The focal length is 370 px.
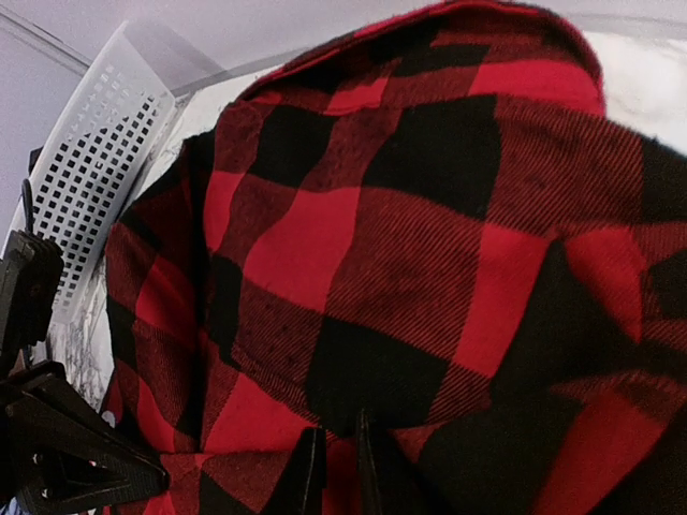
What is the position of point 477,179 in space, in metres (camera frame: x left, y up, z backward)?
(-0.036, 0.019, -0.087)

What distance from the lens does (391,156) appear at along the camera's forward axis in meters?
0.108

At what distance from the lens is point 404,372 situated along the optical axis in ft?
0.295

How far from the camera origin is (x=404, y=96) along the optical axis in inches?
4.59

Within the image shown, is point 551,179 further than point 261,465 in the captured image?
No

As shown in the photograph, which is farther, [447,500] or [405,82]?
[405,82]

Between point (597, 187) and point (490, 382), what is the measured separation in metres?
0.049

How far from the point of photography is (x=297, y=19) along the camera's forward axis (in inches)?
8.66

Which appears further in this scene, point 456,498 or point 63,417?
point 63,417

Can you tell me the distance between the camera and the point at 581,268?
0.065m

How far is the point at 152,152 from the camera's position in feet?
1.144

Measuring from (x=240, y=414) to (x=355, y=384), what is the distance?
0.164 ft

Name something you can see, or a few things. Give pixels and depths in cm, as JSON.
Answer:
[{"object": "flannel", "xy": [408, 247], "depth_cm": 9.5}]

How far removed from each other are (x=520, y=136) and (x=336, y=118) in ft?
0.270

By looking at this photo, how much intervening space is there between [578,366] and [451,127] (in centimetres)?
7.1

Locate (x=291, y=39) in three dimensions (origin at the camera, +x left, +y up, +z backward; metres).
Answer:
(0.033, 0.162, -0.246)

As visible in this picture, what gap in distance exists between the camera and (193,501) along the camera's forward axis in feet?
0.379

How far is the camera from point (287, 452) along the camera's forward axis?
0.103 meters
